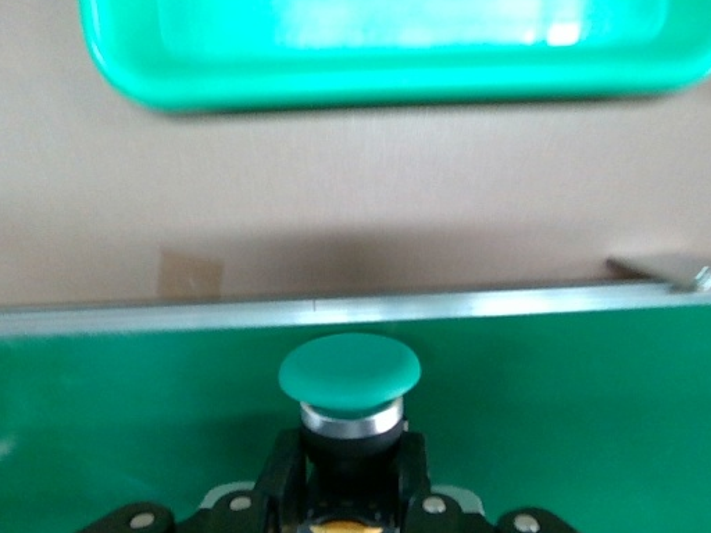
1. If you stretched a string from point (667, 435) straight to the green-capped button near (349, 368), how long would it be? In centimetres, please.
Around 11.5 centimeters.
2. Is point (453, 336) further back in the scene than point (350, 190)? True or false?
False.
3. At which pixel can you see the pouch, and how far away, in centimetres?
Pouch not visible.
